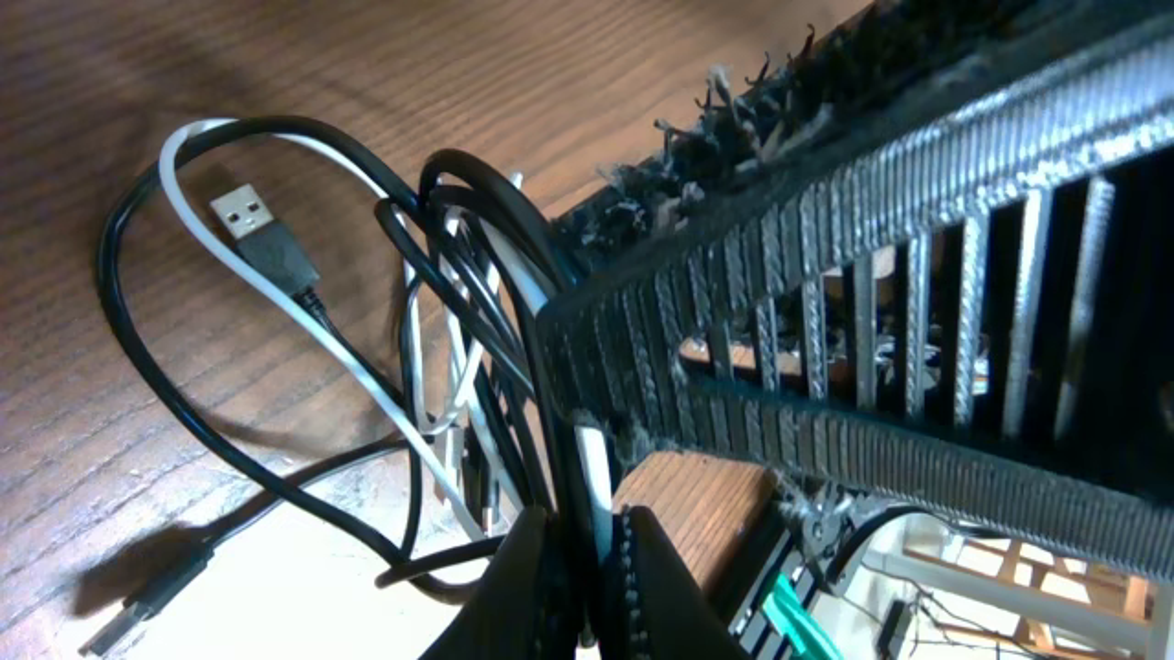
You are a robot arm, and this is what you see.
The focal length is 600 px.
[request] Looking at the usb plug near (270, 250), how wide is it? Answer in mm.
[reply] 15 mm.
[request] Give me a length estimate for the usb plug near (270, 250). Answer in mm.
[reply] 35 mm.
